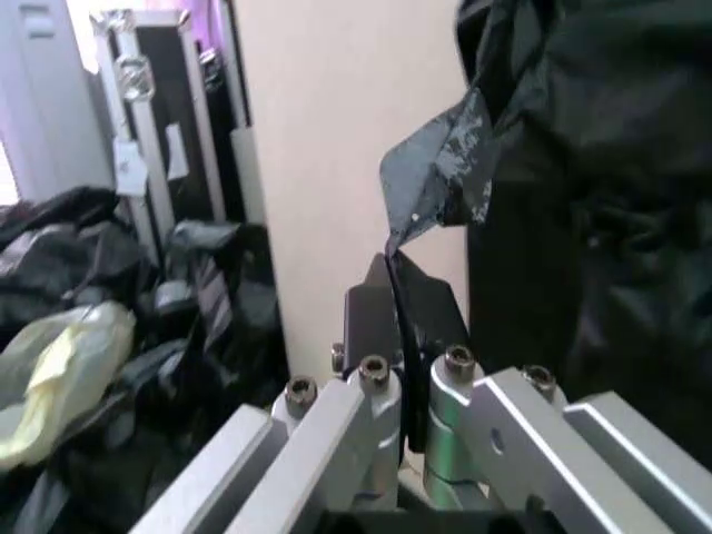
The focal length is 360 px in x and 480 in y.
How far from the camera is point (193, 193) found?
1.037 metres

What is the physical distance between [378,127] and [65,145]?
51.91 inches

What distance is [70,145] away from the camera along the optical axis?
49.47 inches

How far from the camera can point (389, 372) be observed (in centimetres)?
8.7

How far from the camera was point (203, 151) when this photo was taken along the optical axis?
1033 mm

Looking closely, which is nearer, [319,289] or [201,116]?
[319,289]

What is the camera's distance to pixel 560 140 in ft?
0.863

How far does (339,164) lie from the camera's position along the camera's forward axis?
515mm

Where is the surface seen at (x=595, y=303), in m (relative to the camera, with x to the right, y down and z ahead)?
(0.192, 0.020, 0.280)

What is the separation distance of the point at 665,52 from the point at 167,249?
86.8 cm

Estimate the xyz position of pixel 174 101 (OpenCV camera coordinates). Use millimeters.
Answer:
(-474, -336, 962)

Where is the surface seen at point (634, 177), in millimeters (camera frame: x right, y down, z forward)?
(193, -47, 242)

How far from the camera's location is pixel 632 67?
0.232 m

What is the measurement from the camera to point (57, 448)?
21.50 inches

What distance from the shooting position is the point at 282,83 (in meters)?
0.572

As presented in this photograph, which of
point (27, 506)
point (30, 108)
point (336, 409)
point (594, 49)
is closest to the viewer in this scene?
point (336, 409)

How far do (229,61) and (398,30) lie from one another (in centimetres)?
106.6

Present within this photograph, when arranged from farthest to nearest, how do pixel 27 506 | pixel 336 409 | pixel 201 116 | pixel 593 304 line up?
pixel 201 116
pixel 27 506
pixel 593 304
pixel 336 409

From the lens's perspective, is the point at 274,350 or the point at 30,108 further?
the point at 30,108

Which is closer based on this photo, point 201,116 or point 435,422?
point 435,422

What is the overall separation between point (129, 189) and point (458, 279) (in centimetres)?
88.0

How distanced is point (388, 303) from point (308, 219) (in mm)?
504

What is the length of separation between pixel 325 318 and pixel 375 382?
1.821 ft
